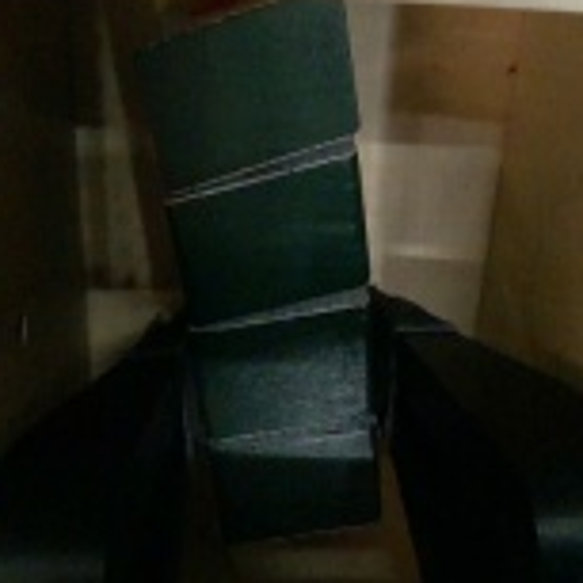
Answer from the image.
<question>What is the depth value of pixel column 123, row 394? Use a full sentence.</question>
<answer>From the viewpoint of this photo, pixel column 123, row 394 is 98 millimetres away.</answer>
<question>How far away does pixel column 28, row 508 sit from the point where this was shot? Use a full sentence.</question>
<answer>From where the picture was taken, pixel column 28, row 508 is about 72 millimetres away.</answer>
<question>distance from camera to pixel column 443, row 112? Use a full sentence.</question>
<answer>Looking through the camera, pixel column 443, row 112 is about 152 millimetres away.</answer>
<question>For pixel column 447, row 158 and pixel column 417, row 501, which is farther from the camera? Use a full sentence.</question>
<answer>Of the pair pixel column 447, row 158 and pixel column 417, row 501, the one farther out is pixel column 447, row 158.</answer>
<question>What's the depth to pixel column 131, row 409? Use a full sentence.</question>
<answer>Looking through the camera, pixel column 131, row 409 is about 94 millimetres away.</answer>
